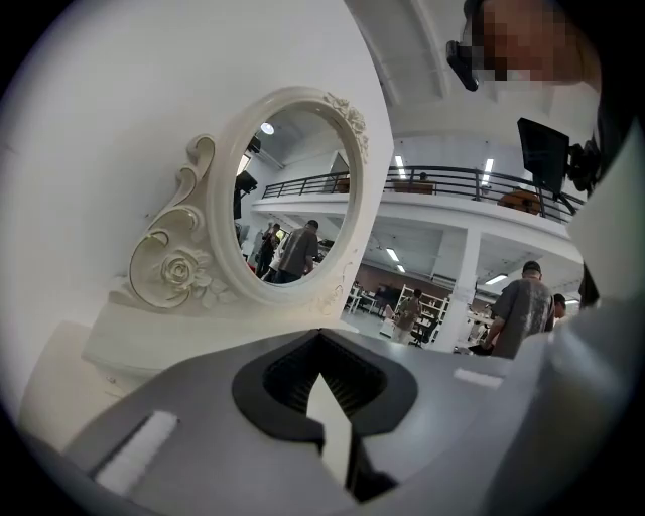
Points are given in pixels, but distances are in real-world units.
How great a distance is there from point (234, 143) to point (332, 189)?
3.845 m

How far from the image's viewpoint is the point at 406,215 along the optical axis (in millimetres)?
2414

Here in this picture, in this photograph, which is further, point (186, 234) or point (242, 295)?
point (242, 295)

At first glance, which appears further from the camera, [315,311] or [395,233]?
[395,233]

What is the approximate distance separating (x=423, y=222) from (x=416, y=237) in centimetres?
107.8

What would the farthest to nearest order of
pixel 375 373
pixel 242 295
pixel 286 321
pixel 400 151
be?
pixel 400 151 → pixel 286 321 → pixel 242 295 → pixel 375 373

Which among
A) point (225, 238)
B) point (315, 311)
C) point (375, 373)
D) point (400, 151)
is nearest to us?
point (375, 373)

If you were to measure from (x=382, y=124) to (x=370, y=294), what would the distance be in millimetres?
5478

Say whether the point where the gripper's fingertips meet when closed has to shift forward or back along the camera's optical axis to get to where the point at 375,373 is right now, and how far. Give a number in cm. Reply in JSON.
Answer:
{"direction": "back", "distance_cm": 5.2}

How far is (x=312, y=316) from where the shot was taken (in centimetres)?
54.2

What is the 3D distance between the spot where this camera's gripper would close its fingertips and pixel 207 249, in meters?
0.256

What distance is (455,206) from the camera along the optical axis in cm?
186.2

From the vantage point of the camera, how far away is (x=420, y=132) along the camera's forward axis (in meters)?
2.734

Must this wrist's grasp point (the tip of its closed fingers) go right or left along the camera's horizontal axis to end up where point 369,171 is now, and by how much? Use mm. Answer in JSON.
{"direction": "right", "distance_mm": 209}

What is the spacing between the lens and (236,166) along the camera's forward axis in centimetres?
23.3

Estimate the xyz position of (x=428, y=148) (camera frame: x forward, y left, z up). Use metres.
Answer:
(3.090, -2.971, 2.905)

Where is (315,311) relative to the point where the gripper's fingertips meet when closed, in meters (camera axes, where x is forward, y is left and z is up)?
(0.438, 0.019, -0.156)

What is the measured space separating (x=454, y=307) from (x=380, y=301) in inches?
148.40

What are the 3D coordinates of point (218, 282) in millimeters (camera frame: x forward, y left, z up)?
(272, 202, -54)

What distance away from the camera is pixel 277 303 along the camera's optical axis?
0.386 metres

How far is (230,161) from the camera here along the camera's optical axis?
0.223 metres

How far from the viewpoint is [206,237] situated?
233 millimetres

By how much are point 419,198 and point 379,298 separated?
13.424 feet

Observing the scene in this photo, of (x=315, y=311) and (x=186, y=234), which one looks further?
(x=315, y=311)

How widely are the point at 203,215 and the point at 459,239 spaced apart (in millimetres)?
3431

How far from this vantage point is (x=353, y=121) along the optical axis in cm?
41.8

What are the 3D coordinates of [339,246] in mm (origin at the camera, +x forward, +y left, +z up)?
(591, -79, 37)
